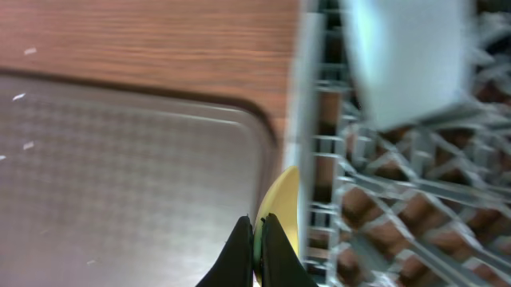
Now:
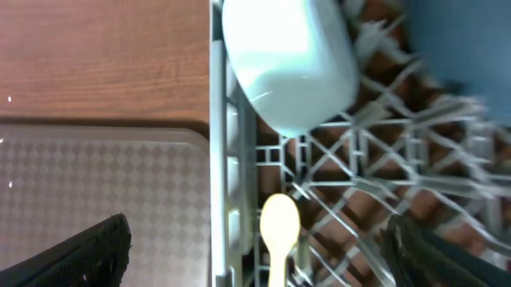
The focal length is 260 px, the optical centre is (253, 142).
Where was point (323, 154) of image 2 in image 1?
[386, 151]
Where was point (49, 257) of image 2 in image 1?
on the gripper
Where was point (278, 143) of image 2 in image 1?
[336, 135]
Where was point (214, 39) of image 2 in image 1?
[313, 9]
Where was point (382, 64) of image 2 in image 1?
hidden
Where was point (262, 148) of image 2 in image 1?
[319, 138]
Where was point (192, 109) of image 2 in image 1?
[241, 87]
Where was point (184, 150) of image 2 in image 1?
[231, 129]
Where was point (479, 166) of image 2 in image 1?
out of view
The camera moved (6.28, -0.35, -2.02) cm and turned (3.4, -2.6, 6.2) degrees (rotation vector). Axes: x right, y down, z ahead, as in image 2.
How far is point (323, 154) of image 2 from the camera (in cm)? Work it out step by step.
Same point in image 1: (386, 151)
Lens distortion: small
Corrected for the turn = (386, 151) rotated by (-3.4, 2.6, -6.2) degrees = (403, 151)
Parallax in x = 403 − 323 = 80 px
Pixels from centre = 403 − 253 = 150 px
Depth = (focal length × move right − pixels from centre × move ahead) ÷ parallax = (260 × 6.28 − 150 × (-2.02)) ÷ 80 = (1632.8 − (-303)) ÷ 80 = 1935.8 ÷ 80 = 24.2 cm
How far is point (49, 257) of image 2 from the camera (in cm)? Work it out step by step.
Same point in image 1: it moves with the camera, so can't triangulate
Depth by eye ≈ 6.6 cm
